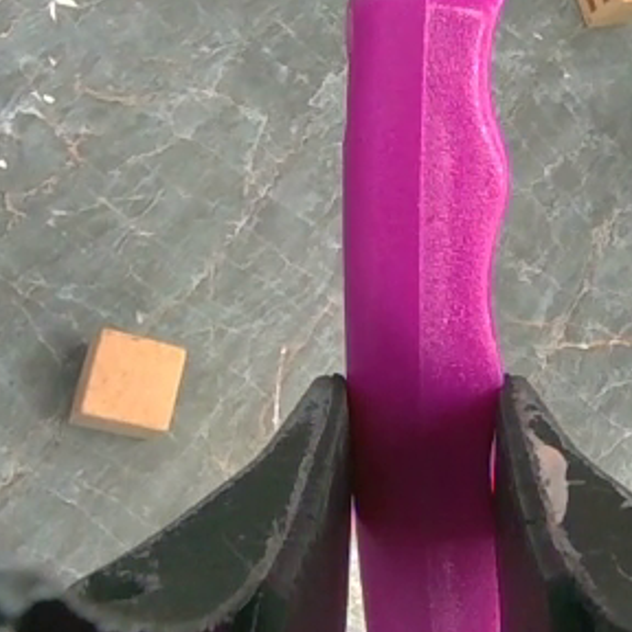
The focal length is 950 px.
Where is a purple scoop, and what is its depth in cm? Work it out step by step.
Pixel: (424, 143)
Opposite edges: (350, 384), (502, 383)
Span in pixels = √((502 - 350)² + (384 - 383)²) = 152 px
True span ≈ 2.1 cm
Depth = focal length · true span / span in pixels = 950 · 2.1 / 152 = 13.1 cm
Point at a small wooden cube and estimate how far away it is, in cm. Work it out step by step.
Pixel: (121, 402)
Opposite edges: (117, 432), (140, 338)
Span in pixels = √((140 - 117)² + (432 - 338)²) = 97 px
True span ≈ 3.2 cm
Depth = focal length · true span / span in pixels = 950 · 3.2 / 97 = 31.3 cm
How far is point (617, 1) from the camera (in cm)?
46.9
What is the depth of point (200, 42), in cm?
39.1
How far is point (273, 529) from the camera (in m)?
0.09
